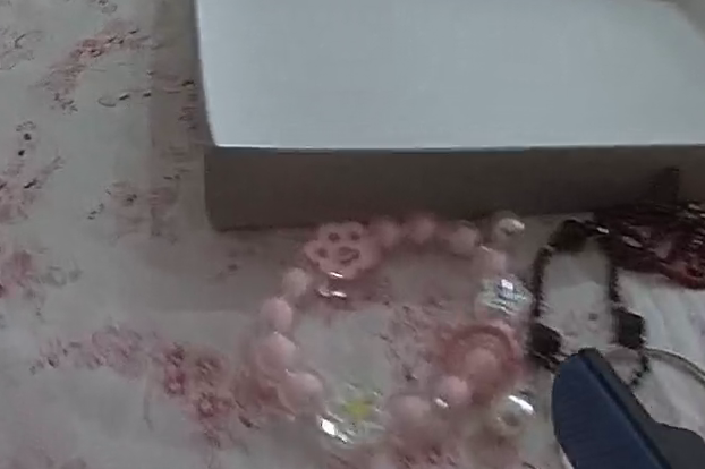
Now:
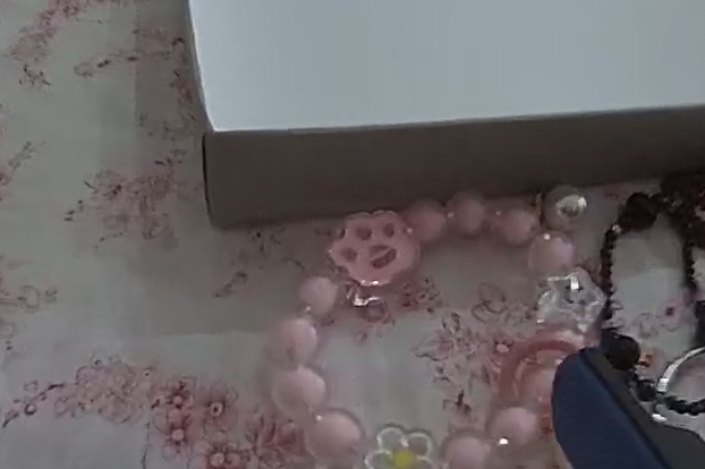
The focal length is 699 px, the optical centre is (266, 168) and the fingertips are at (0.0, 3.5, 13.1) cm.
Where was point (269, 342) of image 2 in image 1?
[252, 320]
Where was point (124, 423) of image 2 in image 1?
[130, 375]
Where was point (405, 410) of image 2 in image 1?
[361, 376]
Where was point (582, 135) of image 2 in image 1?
[532, 168]
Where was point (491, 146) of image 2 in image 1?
[449, 173]
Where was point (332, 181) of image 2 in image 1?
[312, 196]
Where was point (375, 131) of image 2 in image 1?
[346, 153]
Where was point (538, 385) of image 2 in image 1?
[471, 361]
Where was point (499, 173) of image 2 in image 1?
[452, 197]
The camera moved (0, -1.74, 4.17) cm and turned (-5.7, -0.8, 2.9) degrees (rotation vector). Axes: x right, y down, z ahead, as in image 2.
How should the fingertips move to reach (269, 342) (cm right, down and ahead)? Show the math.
In image 1: (252, 320)
Lens distortion: small
With the camera's turn undone = (252, 320) rotated by (5.7, 0.8, -2.9) degrees = (268, 249)
Parallax in y = 249 - 342 = -93 px
Pixels from centre = 249 - 168 = 81 px
Depth = (focal length × move down - pixels from centre × move ahead) / parallax = (699 × (-1.74) - 81 × 4.17) / (-93) = (-1216.26 - 337.77) / (-93) = -1554.03 / (-93) = 16.7 cm
Right of the camera = (x - centre x) × depth / focal length = (269 - 266) × 16.7 / 699 = 0.1 cm
Down from the camera = (y - centre y) × depth / focal length = (342 - 168) × 16.7 / 699 = 4.2 cm
Offset = (right, down, depth) - fingertips = (0.1, 4.2, 16.7) - (0.0, 3.5, 13.1) = (0.1, 0.7, 3.6) cm
Would the fingertips close on that exact spot? no
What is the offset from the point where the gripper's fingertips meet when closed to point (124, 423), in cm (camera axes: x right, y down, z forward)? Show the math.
In image 1: (130, 375)
Lens distortion: noticeable, but triangulation still works here
With the camera's turn undone = (130, 375) rotated by (5.7, 0.8, -2.9) degrees = (152, 307)
Parallax in y = 307 - 423 = -116 px
Pixels from centre = 307 - 168 = 139 px
Depth = (focal length × move down - pixels from centre × move ahead) / parallax = (699 × (-1.74) - 139 × 4.17) / (-116) = (-1216.26 - 579.63) / (-116) = -1795.89 / (-116) = 15.5 cm
Right of the camera ≈ -3.4 cm
Down from the camera ≈ 6.0 cm
Offset = (right, down, depth) - fingertips = (-3.4, 6.0, 15.5) - (0.0, 3.5, 13.1) = (-3.4, 2.5, 2.4) cm
Would the fingertips close on that exact spot? no
